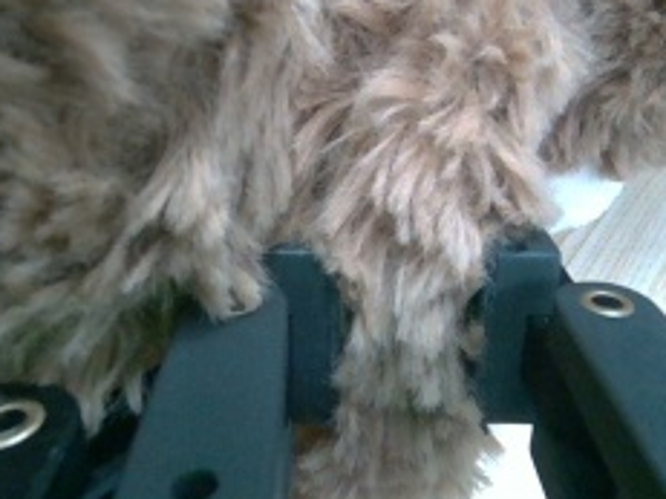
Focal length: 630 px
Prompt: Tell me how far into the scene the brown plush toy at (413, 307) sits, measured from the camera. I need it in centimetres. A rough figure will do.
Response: around 8 cm

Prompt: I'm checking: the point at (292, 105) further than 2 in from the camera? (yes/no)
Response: yes

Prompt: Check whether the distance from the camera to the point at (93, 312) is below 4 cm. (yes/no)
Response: no

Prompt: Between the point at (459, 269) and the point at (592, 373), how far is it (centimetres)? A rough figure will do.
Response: around 2 cm

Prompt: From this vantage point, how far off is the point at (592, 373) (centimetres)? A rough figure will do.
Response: around 7 cm

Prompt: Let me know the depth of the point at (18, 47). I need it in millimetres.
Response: around 65 mm

